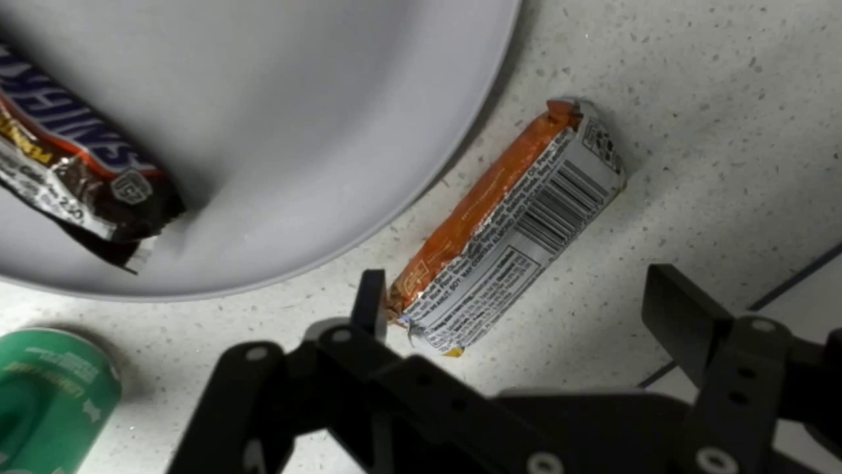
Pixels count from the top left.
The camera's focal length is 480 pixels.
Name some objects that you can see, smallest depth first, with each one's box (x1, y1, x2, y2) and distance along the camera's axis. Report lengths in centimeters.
brown Snickers bar: [0, 38, 185, 273], 15.4 cm
gray plate: [0, 0, 519, 301], 18.2 cm
green can: [0, 328, 121, 474], 18.7 cm

